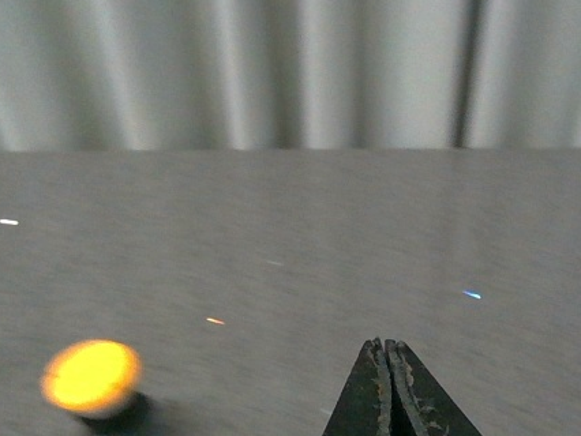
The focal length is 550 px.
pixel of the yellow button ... [97, 405]
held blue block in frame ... 0
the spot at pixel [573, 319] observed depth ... 37.1 cm
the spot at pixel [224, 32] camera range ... 54.8 cm
